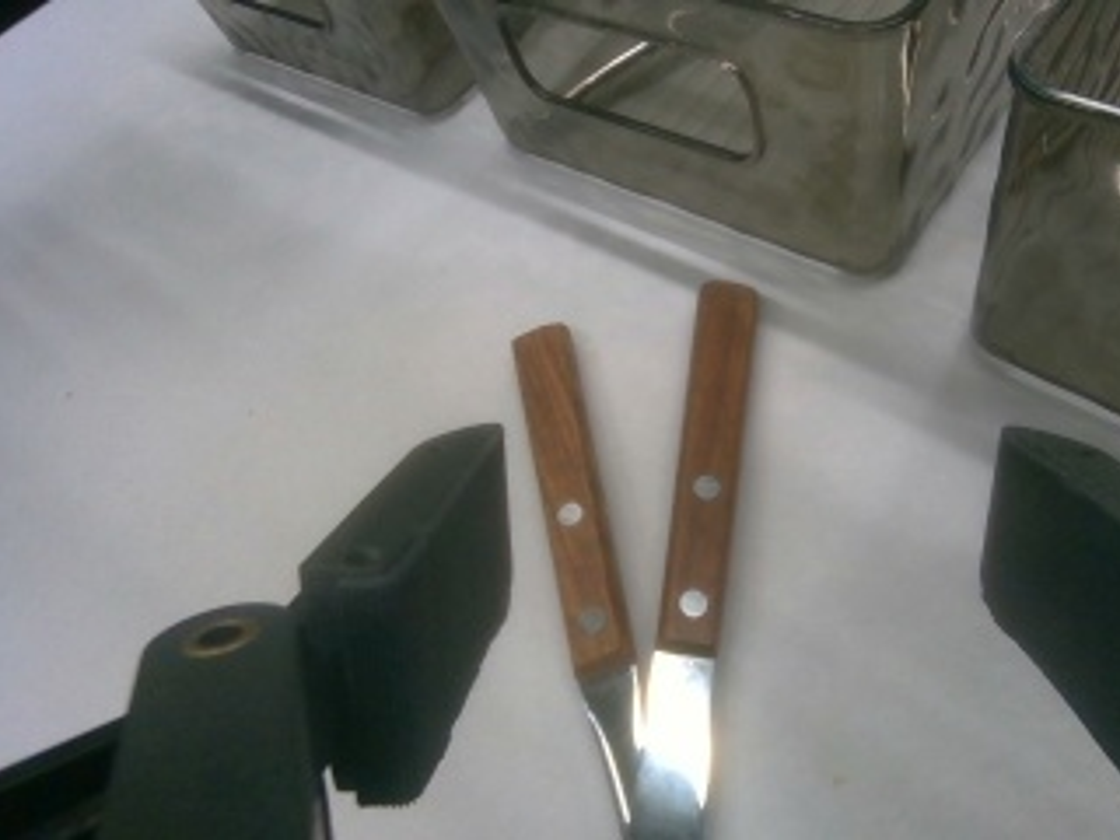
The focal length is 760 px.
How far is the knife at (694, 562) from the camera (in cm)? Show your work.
Real size ≈ 1.2 cm
Opposite edges: (670, 559), (725, 566)
Apparent size = √((725 - 670)² + (566 - 559)²) = 55 px
Depth = focal length × real size / apparent size = 760 × 1.2 / 55 = 16.6 cm
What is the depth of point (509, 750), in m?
0.169
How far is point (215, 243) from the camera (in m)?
0.279
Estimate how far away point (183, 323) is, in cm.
26.2
